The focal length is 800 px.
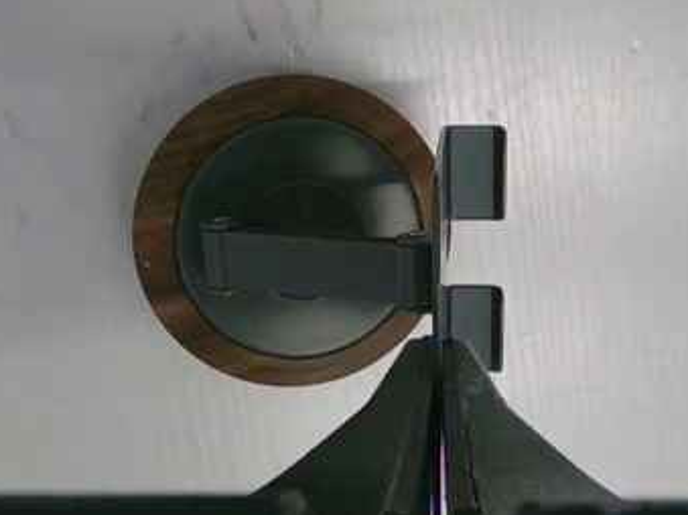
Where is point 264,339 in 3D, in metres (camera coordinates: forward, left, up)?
(0.238, 0.022, -0.024)

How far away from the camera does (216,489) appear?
0.28 meters

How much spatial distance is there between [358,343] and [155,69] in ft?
0.33

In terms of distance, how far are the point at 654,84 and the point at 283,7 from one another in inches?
4.84

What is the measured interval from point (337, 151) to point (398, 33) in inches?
1.79

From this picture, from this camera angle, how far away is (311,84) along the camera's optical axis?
227 mm

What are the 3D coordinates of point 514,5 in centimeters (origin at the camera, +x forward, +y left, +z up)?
(24.3, -5.3, 7.9)

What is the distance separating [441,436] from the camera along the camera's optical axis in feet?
0.34

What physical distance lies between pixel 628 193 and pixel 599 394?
0.08 meters

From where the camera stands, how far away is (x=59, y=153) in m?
0.24

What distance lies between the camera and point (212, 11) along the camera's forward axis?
23.4 cm

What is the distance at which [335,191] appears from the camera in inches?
8.92

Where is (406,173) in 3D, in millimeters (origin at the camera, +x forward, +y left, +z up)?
(229, -18, 24)

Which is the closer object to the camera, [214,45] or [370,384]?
[214,45]

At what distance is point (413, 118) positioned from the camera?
24.9 centimetres

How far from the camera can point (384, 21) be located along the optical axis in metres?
0.24

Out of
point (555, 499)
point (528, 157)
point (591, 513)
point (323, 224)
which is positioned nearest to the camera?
point (591, 513)

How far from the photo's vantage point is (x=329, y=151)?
0.23 m

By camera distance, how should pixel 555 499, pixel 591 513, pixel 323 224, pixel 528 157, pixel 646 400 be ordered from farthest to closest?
pixel 646 400 > pixel 528 157 > pixel 323 224 > pixel 555 499 > pixel 591 513

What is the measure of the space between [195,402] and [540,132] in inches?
5.64

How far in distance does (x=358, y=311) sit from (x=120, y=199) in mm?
78

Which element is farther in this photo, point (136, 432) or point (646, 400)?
point (646, 400)

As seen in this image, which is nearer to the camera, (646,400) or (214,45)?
(214,45)
